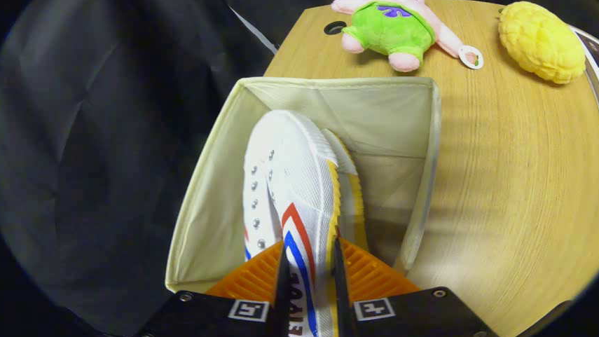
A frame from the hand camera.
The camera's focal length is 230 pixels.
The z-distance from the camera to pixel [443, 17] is 0.328 metres.
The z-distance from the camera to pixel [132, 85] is 0.531 metres.
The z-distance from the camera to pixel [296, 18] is 0.713 metres.
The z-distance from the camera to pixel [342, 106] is 0.219 metres.
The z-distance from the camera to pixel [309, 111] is 0.251 metres.
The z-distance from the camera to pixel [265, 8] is 0.681 metres.
